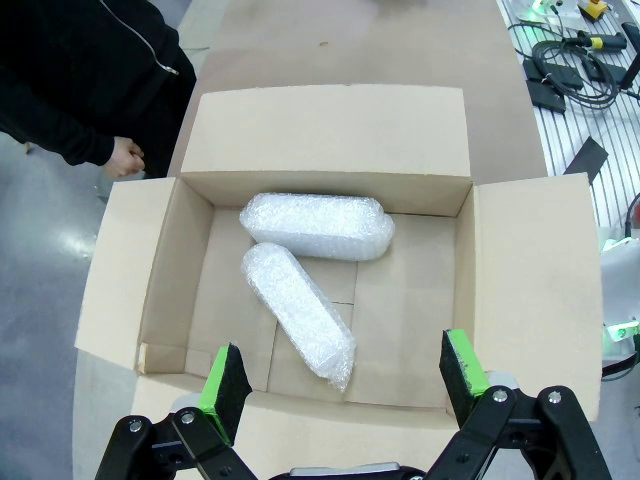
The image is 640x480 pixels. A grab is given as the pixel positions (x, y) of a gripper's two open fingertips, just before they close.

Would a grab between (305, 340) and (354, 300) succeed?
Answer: No

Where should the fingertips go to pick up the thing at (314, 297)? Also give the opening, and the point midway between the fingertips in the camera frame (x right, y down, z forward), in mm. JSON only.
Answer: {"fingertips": [[280, 333], [334, 291]], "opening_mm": 76, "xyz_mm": [-14, 76, 399]}

